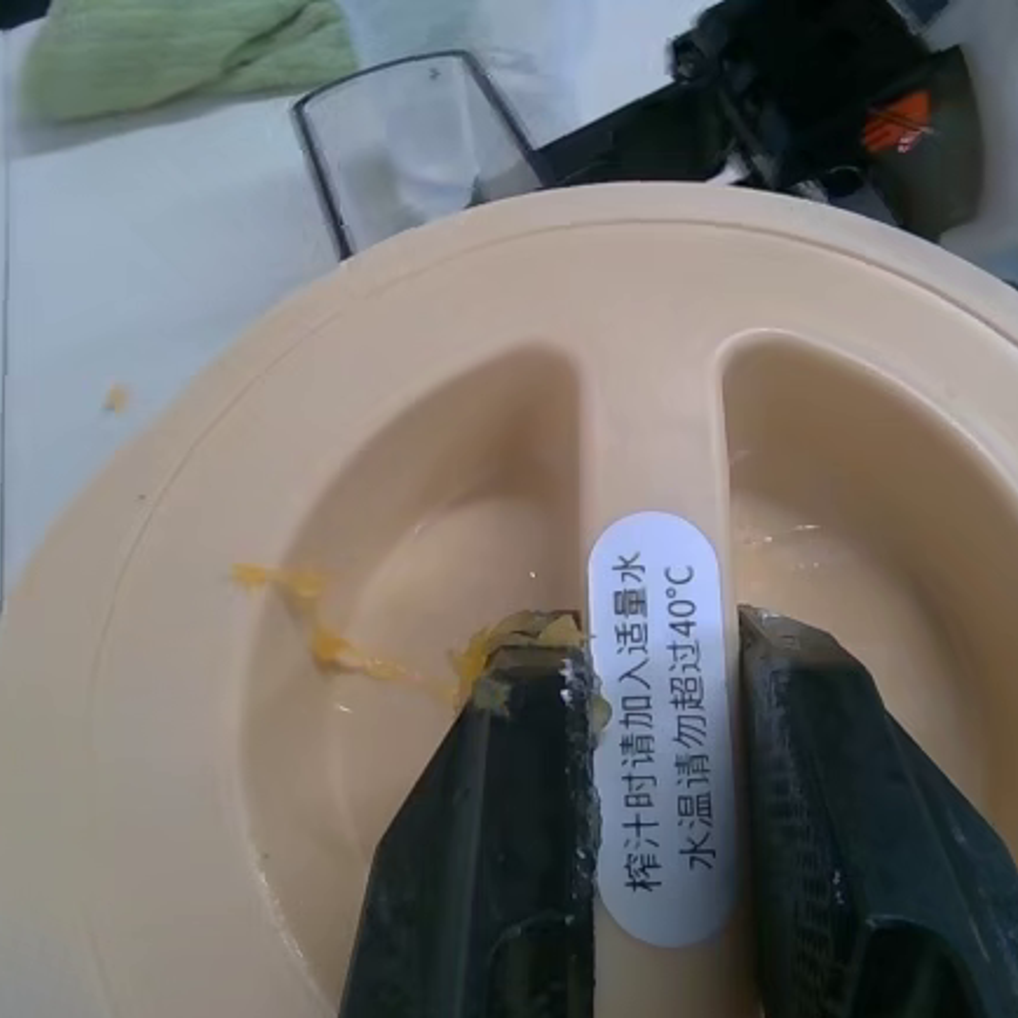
I'm wondering how far the white label seen at 655,728 is from the cream lid seen at 988,587.
A) 76 mm B) 49 mm
B
Find the distance between the cream lid seen at 988,587 and the camera.
A) 263 mm B) 169 mm C) 109 mm
C
What's your best estimate of how long the white label seen at 655,728 is?
A) 20 mm B) 88 mm C) 42 mm
C
What's the depth to the white label seen at 655,728?
A) 41 mm B) 125 mm C) 86 mm D) 60 mm
C
Any idea how wide the white label seen at 655,728 is? (in millimetres)
12 mm
Find the distance between the central ridge seen at 650,449 and the camera.
A) 172 mm B) 102 mm
B
